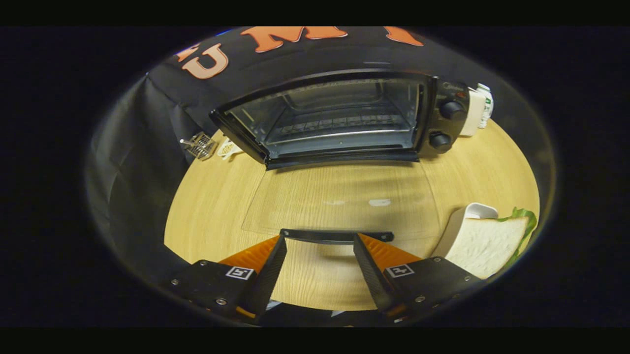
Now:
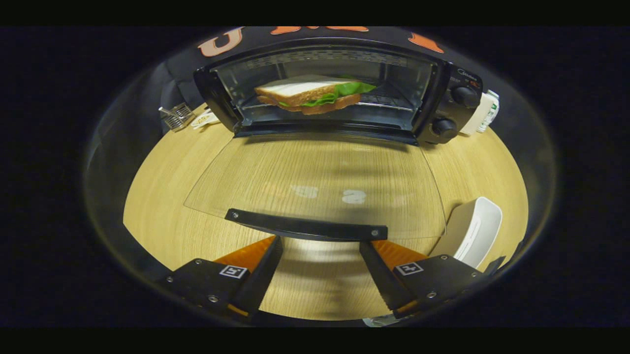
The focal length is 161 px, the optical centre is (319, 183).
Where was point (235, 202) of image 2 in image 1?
[280, 222]
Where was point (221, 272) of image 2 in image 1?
on the gripper
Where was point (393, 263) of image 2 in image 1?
on the gripper
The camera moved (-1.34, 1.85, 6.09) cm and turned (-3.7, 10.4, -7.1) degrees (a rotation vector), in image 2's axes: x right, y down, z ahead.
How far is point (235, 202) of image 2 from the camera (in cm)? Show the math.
Same point in image 1: (280, 222)
Lens distortion: too large to triangulate
Depth by eye ≈ 19.9 cm
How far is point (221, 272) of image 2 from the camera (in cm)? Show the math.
Same point in image 1: it moves with the camera, so can't triangulate
Depth by eye ≈ 6.7 cm
